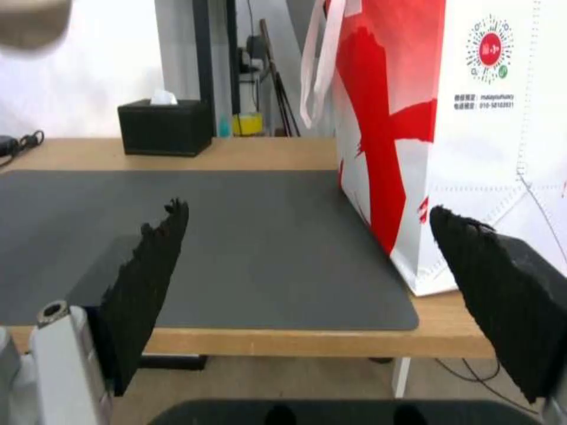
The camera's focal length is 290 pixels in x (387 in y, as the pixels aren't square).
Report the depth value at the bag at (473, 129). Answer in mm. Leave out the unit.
277

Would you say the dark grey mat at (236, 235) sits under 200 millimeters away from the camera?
No

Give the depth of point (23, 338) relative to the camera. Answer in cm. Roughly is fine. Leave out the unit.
30

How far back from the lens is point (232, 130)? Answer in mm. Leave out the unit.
1118

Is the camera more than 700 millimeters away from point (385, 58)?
No

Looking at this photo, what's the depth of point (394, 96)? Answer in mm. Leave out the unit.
296

